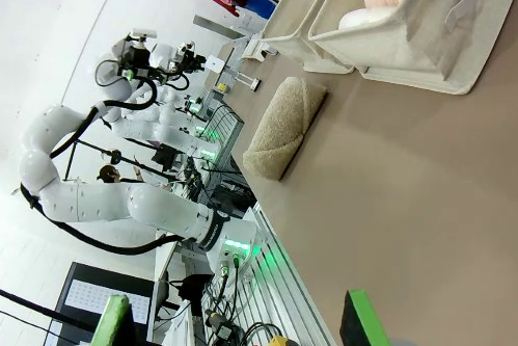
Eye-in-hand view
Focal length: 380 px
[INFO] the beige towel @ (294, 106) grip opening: 8.7 cm
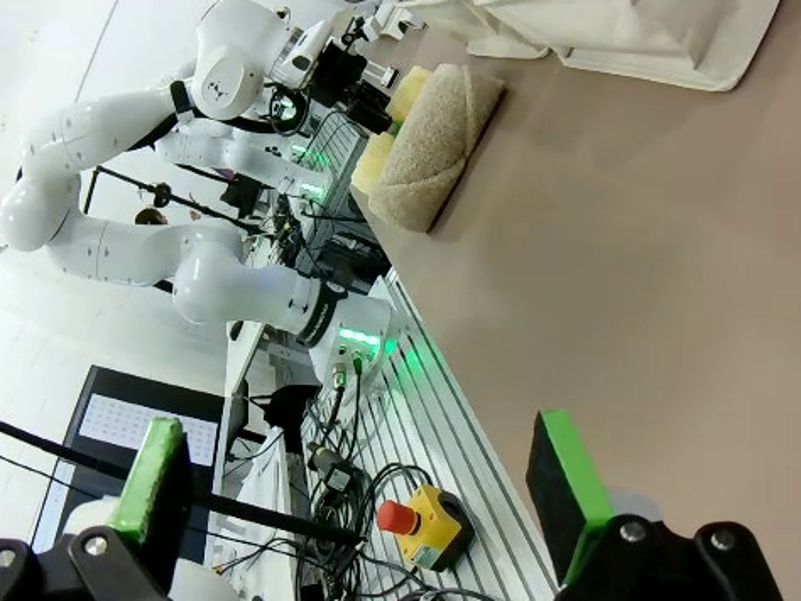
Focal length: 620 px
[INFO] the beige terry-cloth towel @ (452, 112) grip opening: 8.7 cm
